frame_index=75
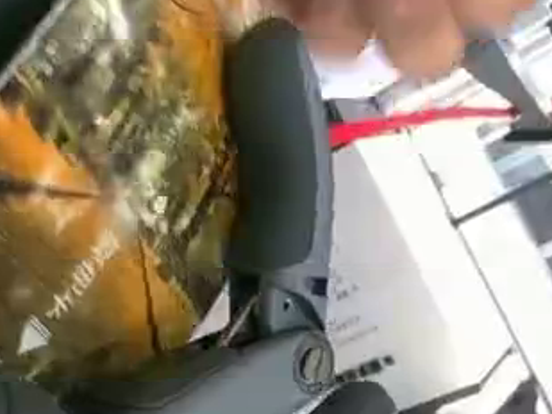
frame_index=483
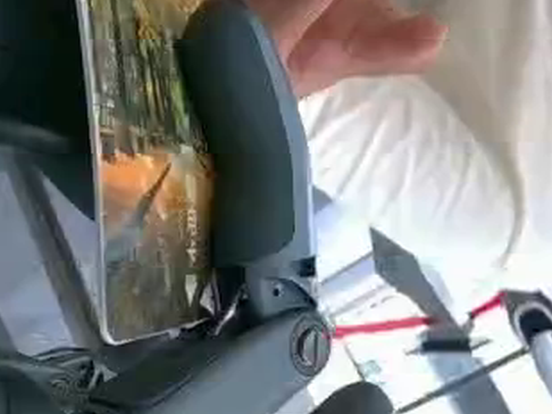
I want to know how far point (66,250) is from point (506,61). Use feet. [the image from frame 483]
3.5

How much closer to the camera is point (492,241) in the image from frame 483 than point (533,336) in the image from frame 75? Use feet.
13.8

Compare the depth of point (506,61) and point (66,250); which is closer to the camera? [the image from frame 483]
point (506,61)

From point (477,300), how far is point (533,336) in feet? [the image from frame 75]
1.3

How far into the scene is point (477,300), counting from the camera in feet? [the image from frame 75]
16.4

